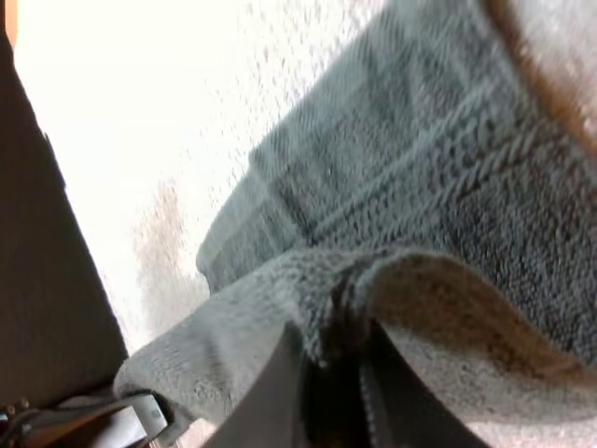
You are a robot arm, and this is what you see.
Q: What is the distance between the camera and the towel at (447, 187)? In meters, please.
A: 0.197
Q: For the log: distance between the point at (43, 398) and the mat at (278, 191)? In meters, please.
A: 0.955
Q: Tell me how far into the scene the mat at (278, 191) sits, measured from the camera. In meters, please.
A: 0.292
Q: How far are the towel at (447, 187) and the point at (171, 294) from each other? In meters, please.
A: 0.332
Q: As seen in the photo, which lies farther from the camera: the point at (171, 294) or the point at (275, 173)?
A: point at (171, 294)
